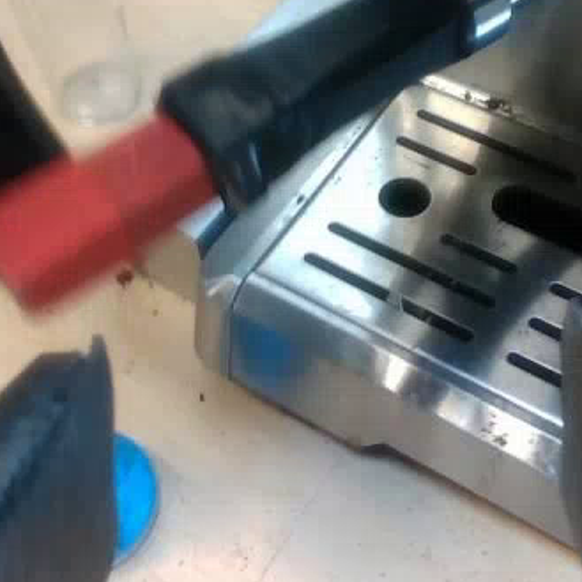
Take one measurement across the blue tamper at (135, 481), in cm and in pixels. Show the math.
Actual span ≈ 3.7 cm
Endpoints: (135, 441), (137, 550)
Span in the image = sqrt((137 - 135)^2 + (550 - 441)^2) = 109 px
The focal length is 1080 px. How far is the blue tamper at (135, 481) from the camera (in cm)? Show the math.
Depth = focal length * actual span / span in the image = 1080 * 3.7 / 109 = 36.7 cm
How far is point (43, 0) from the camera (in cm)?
43.9
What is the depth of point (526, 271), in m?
0.36
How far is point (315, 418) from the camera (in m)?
0.38
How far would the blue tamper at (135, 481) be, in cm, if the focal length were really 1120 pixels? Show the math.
Depth = focal length * actual span / span in the image = 1120 * 3.7 / 109 = 38.0 cm
